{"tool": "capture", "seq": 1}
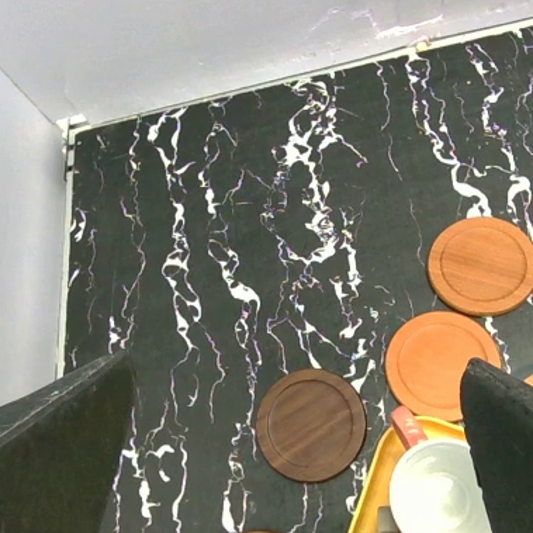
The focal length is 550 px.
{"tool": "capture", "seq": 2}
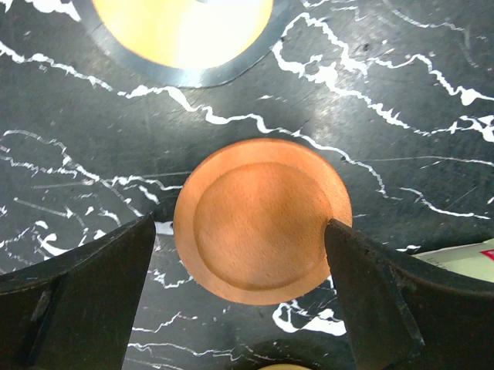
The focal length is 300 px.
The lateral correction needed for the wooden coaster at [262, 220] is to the right.
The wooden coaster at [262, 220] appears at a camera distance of 14.8 cm.
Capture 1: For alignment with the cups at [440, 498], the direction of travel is right.
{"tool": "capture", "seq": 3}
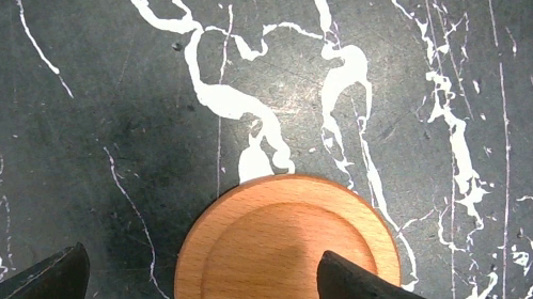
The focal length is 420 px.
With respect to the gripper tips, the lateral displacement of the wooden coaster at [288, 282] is 3.5 cm to the right.
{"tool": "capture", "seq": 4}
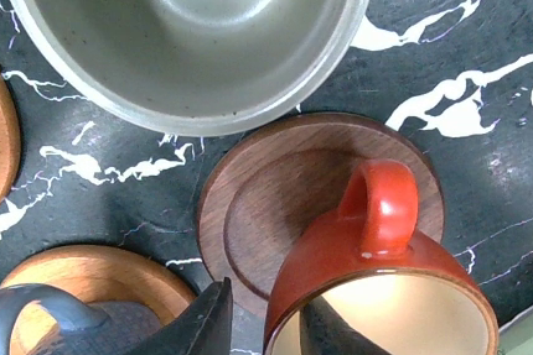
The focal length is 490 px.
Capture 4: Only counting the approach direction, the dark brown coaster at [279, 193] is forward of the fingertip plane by 3.6 cm.
